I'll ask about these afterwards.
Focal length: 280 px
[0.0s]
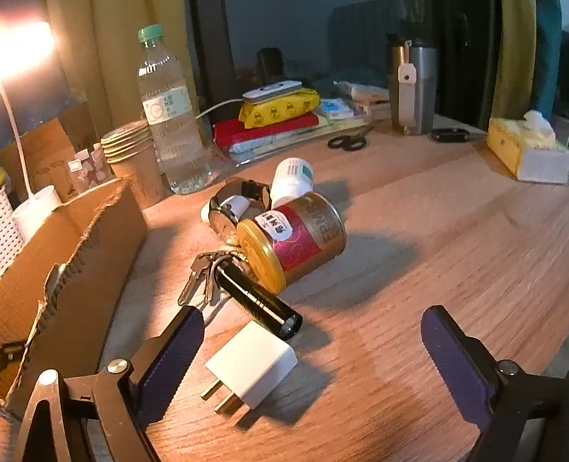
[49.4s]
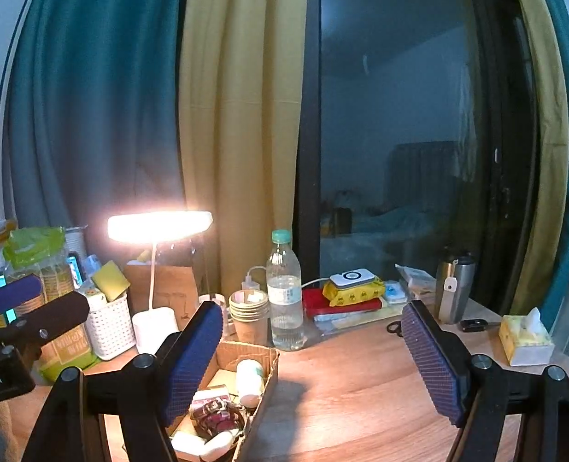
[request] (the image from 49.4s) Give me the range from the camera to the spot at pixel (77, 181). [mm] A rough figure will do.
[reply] That's 550 mm.
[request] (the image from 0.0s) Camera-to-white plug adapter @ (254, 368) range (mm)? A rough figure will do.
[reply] It's about 139 mm away.
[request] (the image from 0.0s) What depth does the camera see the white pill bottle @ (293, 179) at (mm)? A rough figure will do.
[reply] Roughly 264 mm.
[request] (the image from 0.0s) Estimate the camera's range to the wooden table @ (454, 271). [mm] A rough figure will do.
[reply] About 188 mm from the camera.
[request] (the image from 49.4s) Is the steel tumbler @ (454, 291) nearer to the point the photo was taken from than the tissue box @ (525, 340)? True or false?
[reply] false
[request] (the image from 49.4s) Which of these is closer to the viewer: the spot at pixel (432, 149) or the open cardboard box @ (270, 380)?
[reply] The open cardboard box @ (270, 380) is the nearer one.
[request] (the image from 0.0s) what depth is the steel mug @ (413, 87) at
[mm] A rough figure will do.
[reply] Around 351 mm.
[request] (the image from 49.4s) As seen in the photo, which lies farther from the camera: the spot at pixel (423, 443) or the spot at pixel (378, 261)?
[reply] The spot at pixel (378, 261), by depth.
